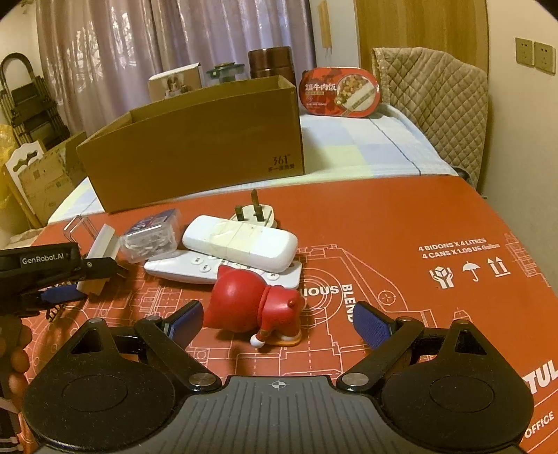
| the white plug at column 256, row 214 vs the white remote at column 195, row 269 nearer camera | white remote |
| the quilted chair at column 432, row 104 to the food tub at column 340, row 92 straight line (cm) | 30.5 |
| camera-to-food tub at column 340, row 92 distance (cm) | 54.8 |
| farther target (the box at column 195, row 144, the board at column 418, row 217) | box |
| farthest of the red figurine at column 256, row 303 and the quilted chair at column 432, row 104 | quilted chair |
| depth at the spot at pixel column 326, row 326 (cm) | 18.6 |
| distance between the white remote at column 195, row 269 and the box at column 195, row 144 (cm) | 18.4 |
